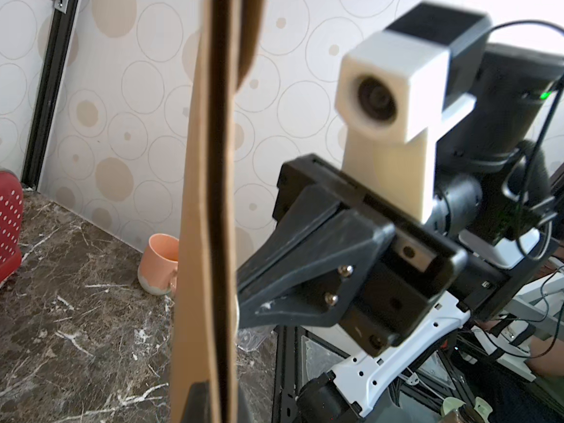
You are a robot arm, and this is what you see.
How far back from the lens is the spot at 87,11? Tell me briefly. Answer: In camera coordinates, the spot at 87,11 has a depth of 0.637 metres.
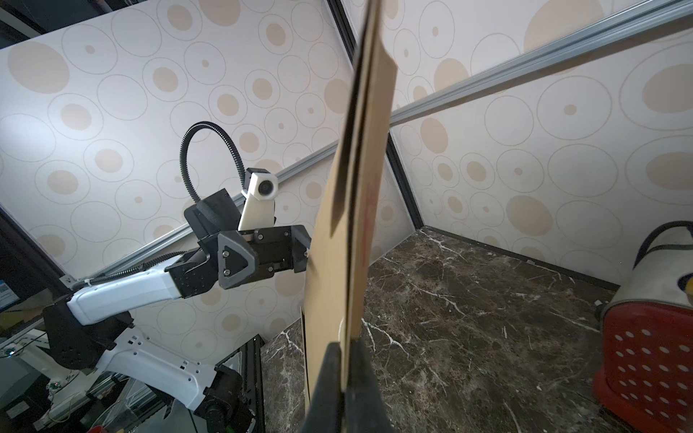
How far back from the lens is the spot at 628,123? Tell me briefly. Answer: In camera coordinates, the spot at 628,123 has a depth of 0.366 metres.
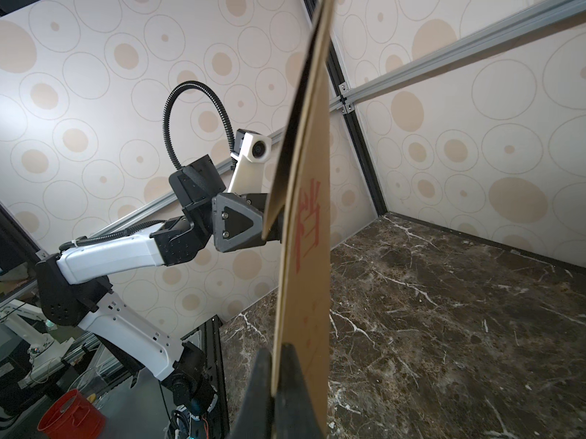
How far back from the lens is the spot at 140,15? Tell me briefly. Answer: In camera coordinates, the spot at 140,15 has a depth of 0.612 metres.
